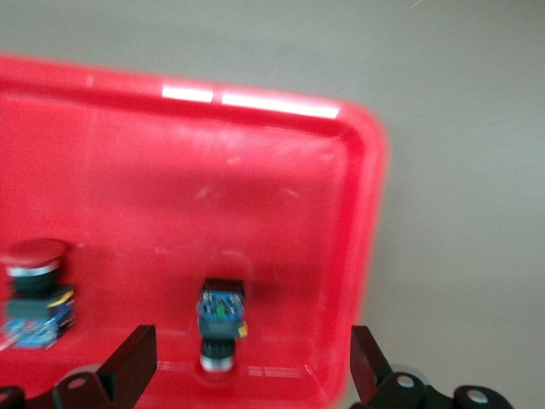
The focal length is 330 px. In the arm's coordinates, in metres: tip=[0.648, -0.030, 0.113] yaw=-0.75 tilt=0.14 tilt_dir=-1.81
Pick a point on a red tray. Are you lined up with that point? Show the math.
Red tray: pixel (174, 182)
Going straight down, the gripper lands at: (253, 251)
Error right in the image ≈ -0.060 m
Error up in the image ≈ 0.062 m
Image right, in the arm's axes = (cos(yaw), sin(yaw)) = (cos(-0.75), sin(-0.75)) = (0.732, -0.682)
Image up, in the arm's axes = (-sin(yaw), cos(yaw)) = (0.682, 0.732)
Move = error right × image right + error up × image up = -0.060 × (0.732, -0.682) + 0.062 × (0.682, 0.732) = (-0.002, 0.086) m
Target = tip + move = (0.648, -0.030) + (-0.002, 0.086) = (0.646, 0.056) m
Length of the move = √((-0.002)² + 0.086²) = 0.086 m
Lined up (within 0.02 m)? 0.086 ≥ 0.02, so no
